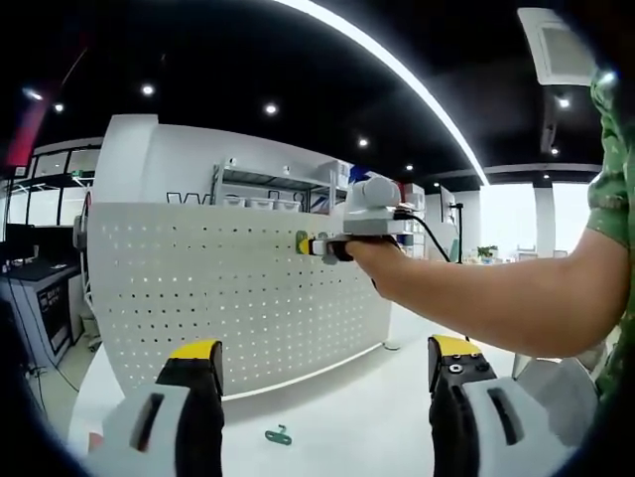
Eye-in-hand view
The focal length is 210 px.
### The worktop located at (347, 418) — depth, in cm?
Close to 28.2 cm.

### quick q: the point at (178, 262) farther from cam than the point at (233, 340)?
no

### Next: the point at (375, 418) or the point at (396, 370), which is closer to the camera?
Should be the point at (375, 418).

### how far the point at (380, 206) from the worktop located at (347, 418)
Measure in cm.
36.6 cm

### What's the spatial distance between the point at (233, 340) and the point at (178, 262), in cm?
It's about 16.5 cm.

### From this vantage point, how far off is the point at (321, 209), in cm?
Roughly 327.9 cm from the viewpoint.

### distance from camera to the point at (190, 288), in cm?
It's about 27.7 cm away.

